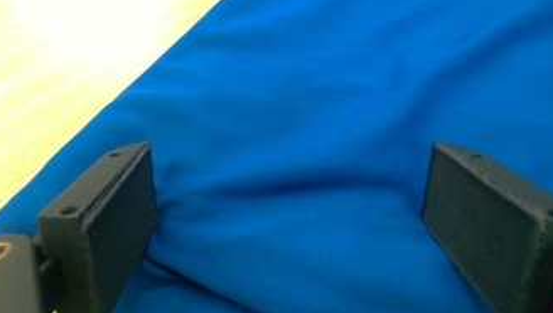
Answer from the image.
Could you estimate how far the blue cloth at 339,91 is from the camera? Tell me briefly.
Roughly 4.7 inches from the viewpoint.

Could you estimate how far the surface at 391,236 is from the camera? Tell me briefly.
Roughly 3.7 inches from the viewpoint.

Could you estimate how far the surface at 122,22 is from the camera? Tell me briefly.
Roughly 5.8 inches from the viewpoint.

